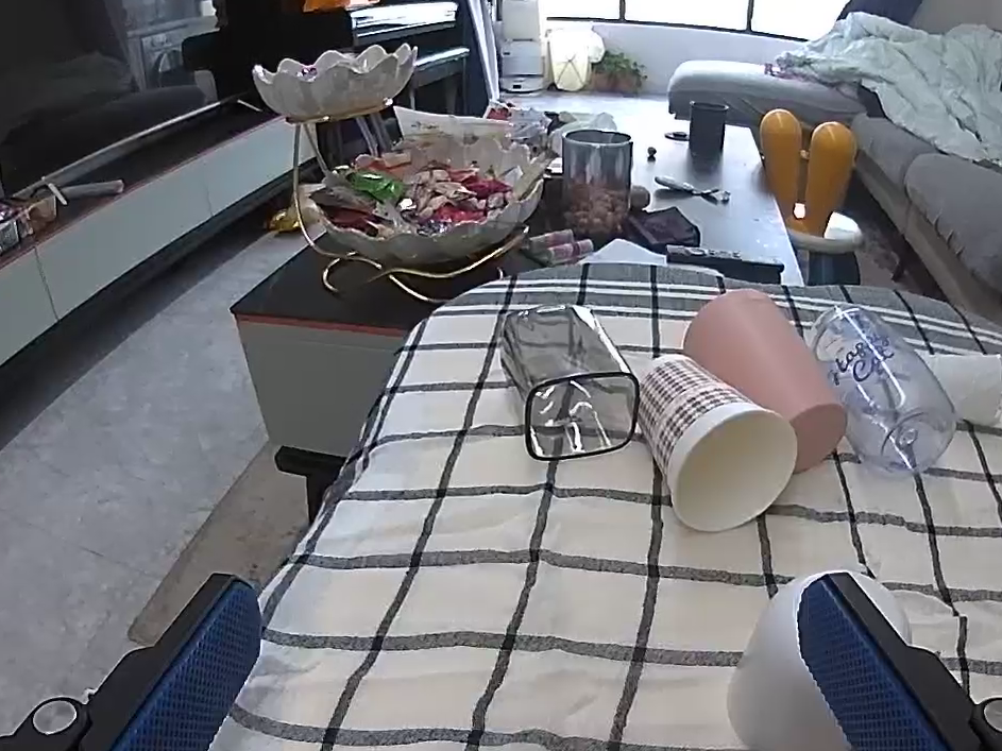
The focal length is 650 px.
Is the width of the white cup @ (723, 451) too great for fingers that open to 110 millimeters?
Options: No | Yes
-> No
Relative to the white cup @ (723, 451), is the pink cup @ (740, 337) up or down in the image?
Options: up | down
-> up
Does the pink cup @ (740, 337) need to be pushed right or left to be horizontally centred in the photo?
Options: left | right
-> left
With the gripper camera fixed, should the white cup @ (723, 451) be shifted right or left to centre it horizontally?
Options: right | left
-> left
